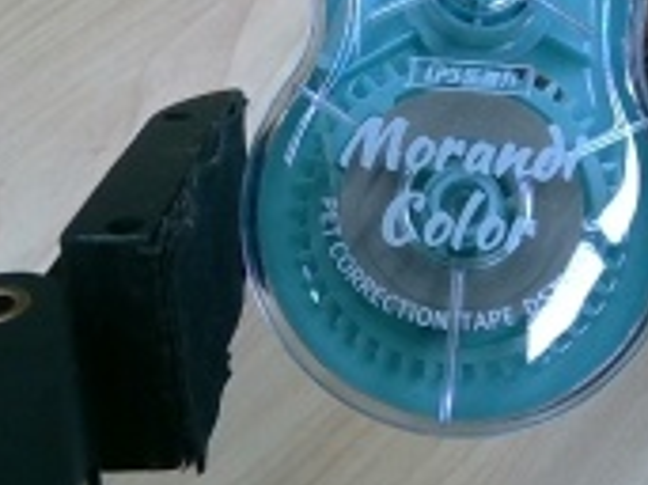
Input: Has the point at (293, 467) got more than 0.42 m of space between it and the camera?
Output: No.
